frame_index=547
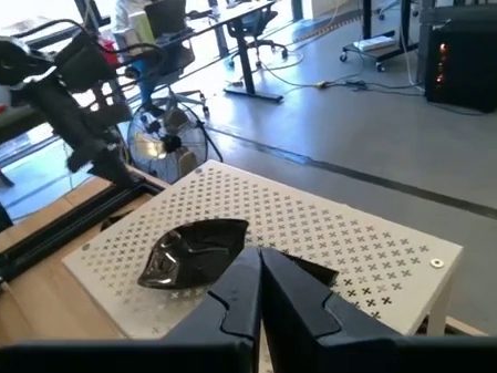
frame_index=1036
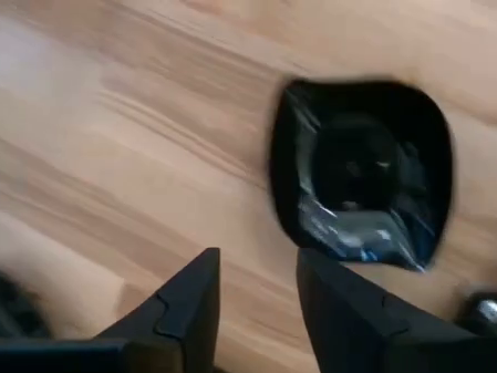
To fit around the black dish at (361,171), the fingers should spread 8.9 cm.
